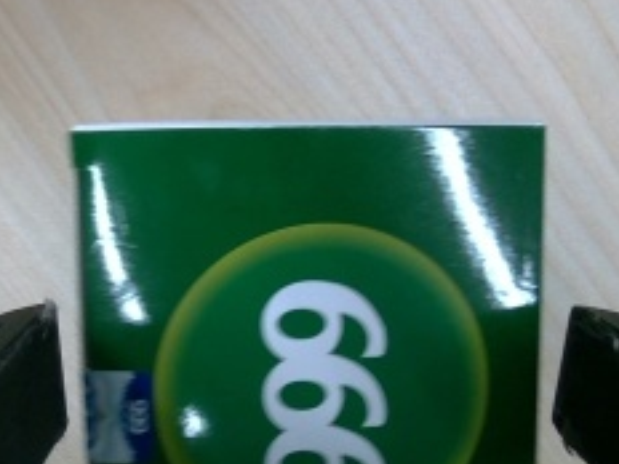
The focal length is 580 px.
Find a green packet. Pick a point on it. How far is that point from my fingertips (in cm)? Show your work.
Where the fingertips would meet: pixel (300, 334), depth ≈ 11.2 cm
Green packet: pixel (313, 268), depth ≈ 9.2 cm
Ahead = object depth − fingertip depth = 9.2 − 11.2 = -2.0 cm
Right of the fingertips ≈ 0.0 cm
Down from the fingertips ≈ -1.2 cm
Distance = √(ahead² + right² + down²) = √((-2.0)² + 0.0² + (-1.2)²) = 2.3 cm
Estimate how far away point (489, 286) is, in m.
0.09
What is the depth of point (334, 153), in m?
0.09
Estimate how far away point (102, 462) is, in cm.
9.4
